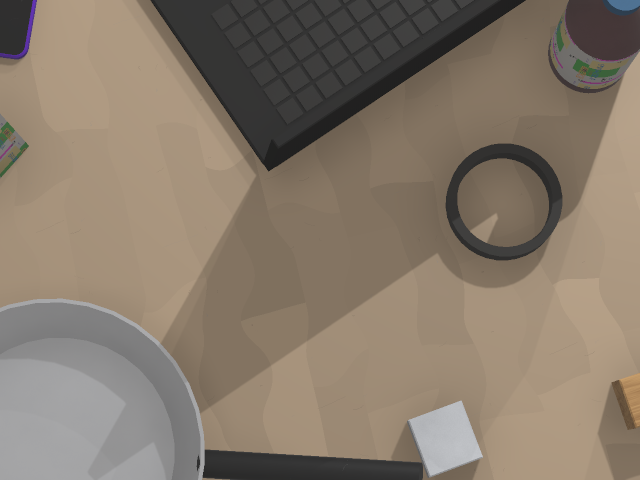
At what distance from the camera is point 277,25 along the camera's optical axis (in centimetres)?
139.4

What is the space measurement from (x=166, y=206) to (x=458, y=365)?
0.268 m

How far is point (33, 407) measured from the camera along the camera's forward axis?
53.57 inches

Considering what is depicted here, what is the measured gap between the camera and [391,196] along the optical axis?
1387 mm

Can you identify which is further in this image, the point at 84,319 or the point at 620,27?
the point at 84,319

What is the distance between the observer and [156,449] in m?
1.355

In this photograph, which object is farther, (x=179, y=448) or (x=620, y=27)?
(x=179, y=448)

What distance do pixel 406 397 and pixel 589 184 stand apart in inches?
8.97

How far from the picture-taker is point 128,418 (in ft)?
4.458

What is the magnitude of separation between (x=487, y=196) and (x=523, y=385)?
15.5 cm

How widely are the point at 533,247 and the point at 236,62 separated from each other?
0.928 feet

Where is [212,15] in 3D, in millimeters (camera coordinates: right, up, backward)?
(-88, 183, -1396)

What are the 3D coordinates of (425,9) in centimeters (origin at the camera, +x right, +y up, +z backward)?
(8.6, 18.8, -139.5)

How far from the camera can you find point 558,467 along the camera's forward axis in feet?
4.443

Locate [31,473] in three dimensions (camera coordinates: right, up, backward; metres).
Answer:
(-0.228, -0.185, -1.353)

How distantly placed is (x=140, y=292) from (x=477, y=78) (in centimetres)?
32.5

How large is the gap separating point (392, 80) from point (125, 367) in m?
0.316

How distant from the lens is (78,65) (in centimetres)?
140.5

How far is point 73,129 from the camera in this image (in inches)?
54.99

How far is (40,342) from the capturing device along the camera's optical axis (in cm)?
136.8
